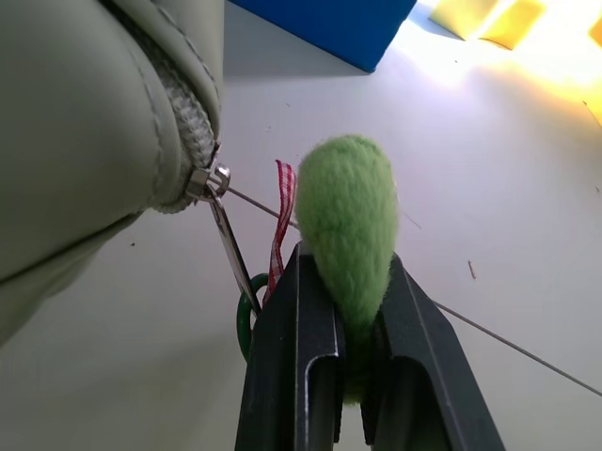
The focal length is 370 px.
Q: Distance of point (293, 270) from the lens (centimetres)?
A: 7.0 centimetres
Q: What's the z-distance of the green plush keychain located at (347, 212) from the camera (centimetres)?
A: 6.6 centimetres
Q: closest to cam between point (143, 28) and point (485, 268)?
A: point (143, 28)
